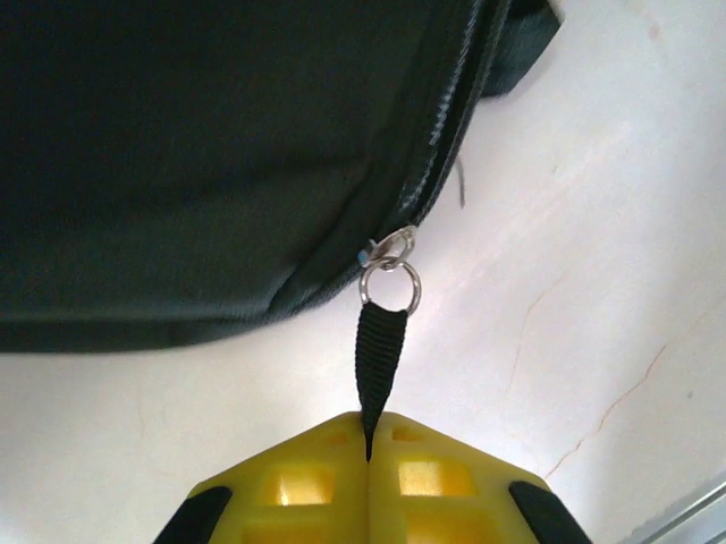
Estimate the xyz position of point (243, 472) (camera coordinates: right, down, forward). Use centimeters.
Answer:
(-1.8, 3.1, 6.8)

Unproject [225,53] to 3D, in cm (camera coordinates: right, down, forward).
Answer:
(-4.2, -6.6, 13.4)

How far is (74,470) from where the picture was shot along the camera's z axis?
0.612 ft

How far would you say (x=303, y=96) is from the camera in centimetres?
14.2

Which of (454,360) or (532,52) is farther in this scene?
(454,360)

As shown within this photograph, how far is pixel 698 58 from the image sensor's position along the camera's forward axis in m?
0.15

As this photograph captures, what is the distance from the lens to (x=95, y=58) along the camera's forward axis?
0.437 ft

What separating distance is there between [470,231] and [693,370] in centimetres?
12.4

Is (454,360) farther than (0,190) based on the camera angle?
Yes

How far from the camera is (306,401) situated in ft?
0.60

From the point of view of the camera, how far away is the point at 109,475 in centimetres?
18.9

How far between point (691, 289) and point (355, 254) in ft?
0.45

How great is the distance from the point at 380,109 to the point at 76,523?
21.8 cm

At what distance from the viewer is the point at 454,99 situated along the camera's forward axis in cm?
13.7

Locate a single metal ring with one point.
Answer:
[393, 283]

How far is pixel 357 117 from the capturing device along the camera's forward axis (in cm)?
14.5

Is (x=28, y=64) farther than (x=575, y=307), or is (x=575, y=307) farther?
(x=575, y=307)

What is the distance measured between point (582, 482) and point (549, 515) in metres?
0.19
